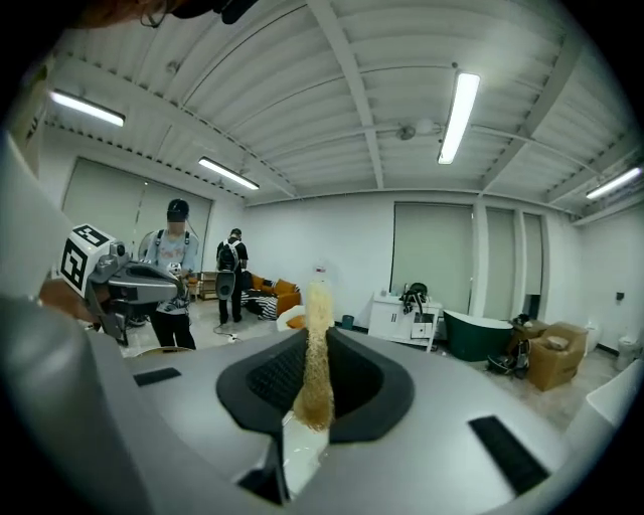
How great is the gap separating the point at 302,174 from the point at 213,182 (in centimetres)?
229.5

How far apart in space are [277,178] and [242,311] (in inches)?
112.78

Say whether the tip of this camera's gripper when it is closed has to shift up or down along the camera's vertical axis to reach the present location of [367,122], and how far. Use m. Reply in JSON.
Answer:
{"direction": "up", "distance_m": 1.422}

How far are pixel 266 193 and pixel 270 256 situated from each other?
1.67m

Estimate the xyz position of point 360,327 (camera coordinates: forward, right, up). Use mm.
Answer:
(2683, 691, -1385)

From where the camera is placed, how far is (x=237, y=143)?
5.901 feet

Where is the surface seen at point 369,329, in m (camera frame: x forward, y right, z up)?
(2.161, 0.703, -1.160)

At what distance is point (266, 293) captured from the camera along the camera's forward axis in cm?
325.5

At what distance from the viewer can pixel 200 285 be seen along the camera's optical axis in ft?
10.38

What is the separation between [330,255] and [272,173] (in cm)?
198.6

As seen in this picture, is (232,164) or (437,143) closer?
(437,143)

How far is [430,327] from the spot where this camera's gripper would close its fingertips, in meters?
2.48

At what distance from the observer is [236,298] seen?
2464mm

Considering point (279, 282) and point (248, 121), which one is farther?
point (279, 282)

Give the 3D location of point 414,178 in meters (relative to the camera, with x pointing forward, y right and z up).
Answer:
(2.328, 1.609, 1.367)

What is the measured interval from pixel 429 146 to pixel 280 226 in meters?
3.36

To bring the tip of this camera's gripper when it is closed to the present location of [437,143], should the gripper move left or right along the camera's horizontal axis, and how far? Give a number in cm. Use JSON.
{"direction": "right", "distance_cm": 147.5}

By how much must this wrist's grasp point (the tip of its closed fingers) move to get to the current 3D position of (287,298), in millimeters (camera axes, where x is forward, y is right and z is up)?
(2808, -731, -818)

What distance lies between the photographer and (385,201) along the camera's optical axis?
2.73 metres

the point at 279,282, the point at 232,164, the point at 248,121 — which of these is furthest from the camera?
the point at 279,282

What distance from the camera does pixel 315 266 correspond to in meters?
2.87

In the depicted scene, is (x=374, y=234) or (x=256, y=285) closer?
(x=374, y=234)

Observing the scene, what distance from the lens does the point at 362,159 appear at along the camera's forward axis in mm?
2114

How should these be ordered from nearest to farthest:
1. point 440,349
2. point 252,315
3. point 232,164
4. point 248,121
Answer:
1. point 248,121
2. point 440,349
3. point 232,164
4. point 252,315

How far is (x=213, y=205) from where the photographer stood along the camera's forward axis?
331.1cm

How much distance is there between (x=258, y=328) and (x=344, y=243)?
223.6cm

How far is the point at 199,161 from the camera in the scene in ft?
5.30
